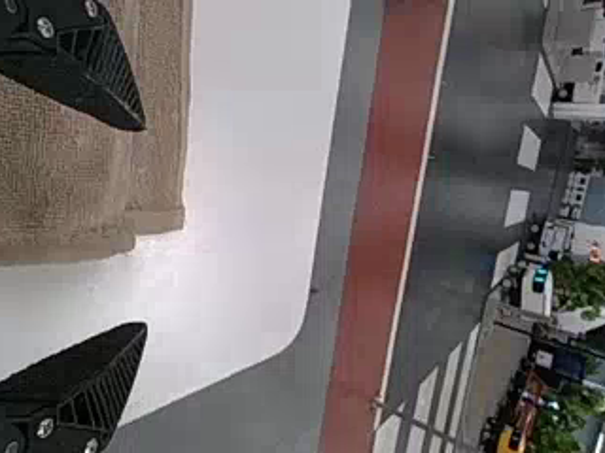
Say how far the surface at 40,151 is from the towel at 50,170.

0.01 m

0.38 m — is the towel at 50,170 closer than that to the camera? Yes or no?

yes

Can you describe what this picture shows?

Two black gripper fingers reach in from the left toward a folded brown cloth on a white surface, with a sideways view of a city street with a red lane and white road markings on the right.

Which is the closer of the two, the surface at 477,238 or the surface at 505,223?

the surface at 477,238

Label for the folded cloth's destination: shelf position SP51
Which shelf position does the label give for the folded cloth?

Shelf position SP51

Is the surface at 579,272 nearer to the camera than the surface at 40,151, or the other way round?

the surface at 40,151

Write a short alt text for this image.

A gripper near a folded brown cloth on a white surface, beside a sideways street scene.

